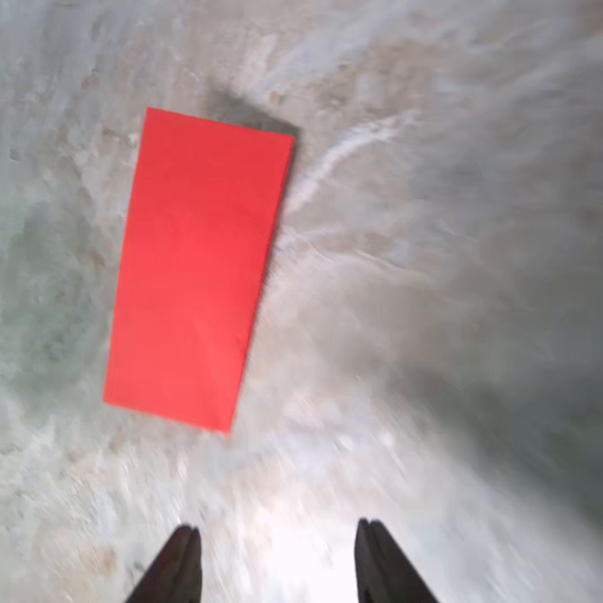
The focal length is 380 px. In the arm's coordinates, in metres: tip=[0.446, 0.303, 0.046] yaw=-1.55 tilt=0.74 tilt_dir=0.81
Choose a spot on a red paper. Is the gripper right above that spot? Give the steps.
Red paper: at (211, 172)
Where the gripper would land: (348, 489)
Offset right in the image: about -0.049 m
Offset up in the image: about 0.111 m
Image right, in the arm's axes = (cos(yaw), sin(yaw)) = (cos(-1.55), sin(-1.55)) = (0.021, -1.000)
Image up, in the arm's axes = (-sin(yaw), cos(yaw)) = (1.000, 0.021)
Move = offset right * image right + offset up * image up = -0.049 * (0.021, -1.000) + 0.111 * (1.000, 0.021) = (0.110, 0.051) m
New position = tip + move = (0.446, 0.303) + (0.110, 0.051) = (0.556, 0.354) m
Length of the move = sqrt(0.110^2 + 0.051^2) = 0.121 m
Lined up (within 0.02 m)? 0.121 >= 0.02, so no
